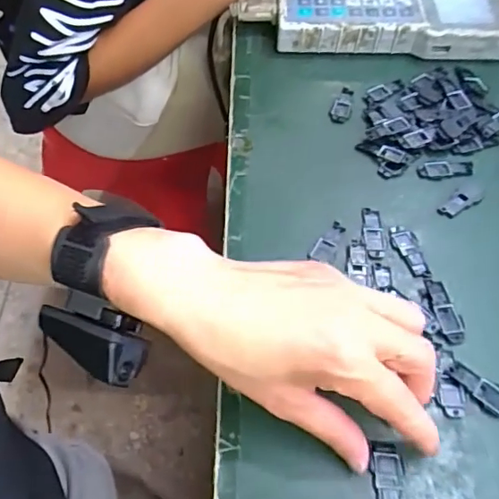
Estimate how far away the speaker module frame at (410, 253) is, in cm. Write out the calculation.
Edge pixels: (397, 227), (418, 278)
Physical size ≈ 3.7 cm
Size in the image = sqrt((418 - 397)^2 + (278 - 227)^2) = 55 px
Focal length ≈ 520 px
Distance from the camera = focal length * physical size / size in the image = 520 * 3.7 / 55 = 35.0 cm
